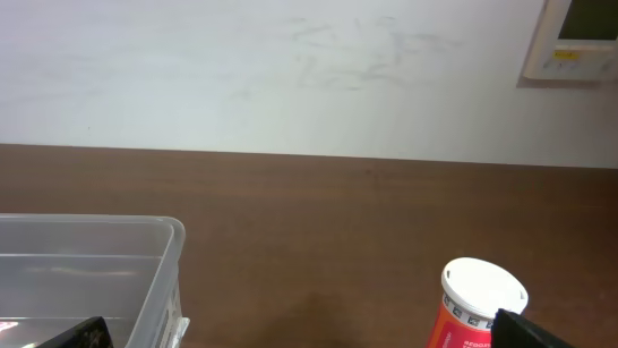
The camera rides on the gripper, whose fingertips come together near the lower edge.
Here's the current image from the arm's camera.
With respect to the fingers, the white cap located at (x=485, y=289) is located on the right.
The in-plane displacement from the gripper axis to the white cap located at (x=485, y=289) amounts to 8.4 centimeters to the right and 2.7 centimeters down.
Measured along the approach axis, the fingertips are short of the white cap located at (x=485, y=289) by 5.5 centimeters.
